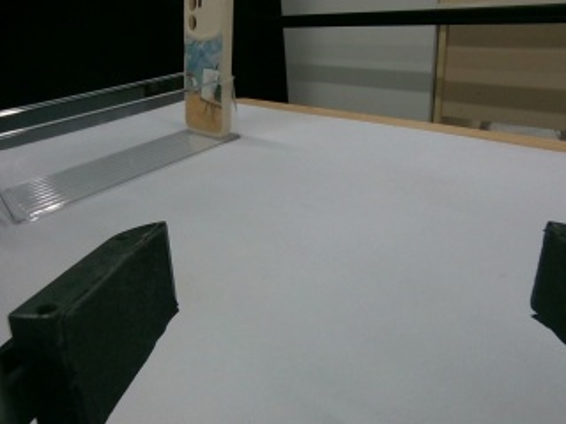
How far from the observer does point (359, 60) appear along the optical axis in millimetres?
1568

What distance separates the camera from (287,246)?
267 millimetres

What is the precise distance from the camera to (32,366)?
0.203ft

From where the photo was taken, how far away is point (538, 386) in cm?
15.4

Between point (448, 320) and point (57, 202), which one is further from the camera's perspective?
point (57, 202)

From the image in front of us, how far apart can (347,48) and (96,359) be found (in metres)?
1.700

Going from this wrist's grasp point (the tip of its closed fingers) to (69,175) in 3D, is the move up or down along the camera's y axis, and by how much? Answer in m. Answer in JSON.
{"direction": "up", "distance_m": 0.039}

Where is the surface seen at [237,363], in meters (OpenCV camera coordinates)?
(-0.021, 0.073, 0.187)

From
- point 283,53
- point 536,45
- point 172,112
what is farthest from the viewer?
point 283,53

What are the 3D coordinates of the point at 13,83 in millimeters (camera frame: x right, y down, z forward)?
(-720, -345, 1095)

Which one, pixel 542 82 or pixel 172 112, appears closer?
pixel 172 112

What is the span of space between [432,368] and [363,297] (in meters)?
0.056

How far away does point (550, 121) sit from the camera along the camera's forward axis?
4.065 ft

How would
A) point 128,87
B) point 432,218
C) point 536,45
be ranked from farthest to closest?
1. point 536,45
2. point 128,87
3. point 432,218

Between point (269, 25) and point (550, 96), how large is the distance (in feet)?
3.390

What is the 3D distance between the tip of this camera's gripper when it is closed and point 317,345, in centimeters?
9.8

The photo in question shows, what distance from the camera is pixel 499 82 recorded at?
128.5cm

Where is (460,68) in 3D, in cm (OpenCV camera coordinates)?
(65.1, -52.9, 135.0)

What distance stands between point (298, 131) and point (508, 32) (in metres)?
1.125

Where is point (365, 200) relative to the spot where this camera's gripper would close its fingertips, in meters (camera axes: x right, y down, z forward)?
(0.049, -0.016, 0.201)

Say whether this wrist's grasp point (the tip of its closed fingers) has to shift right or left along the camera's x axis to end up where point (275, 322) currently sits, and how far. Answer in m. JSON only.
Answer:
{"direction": "left", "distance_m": 0.023}

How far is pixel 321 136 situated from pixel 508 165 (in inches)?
8.19

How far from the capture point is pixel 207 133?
0.463 meters

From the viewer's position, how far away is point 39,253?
0.294 metres

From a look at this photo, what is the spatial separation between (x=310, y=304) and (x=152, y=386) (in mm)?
86

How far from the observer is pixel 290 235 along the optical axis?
278 mm

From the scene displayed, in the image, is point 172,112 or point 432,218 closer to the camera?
point 432,218
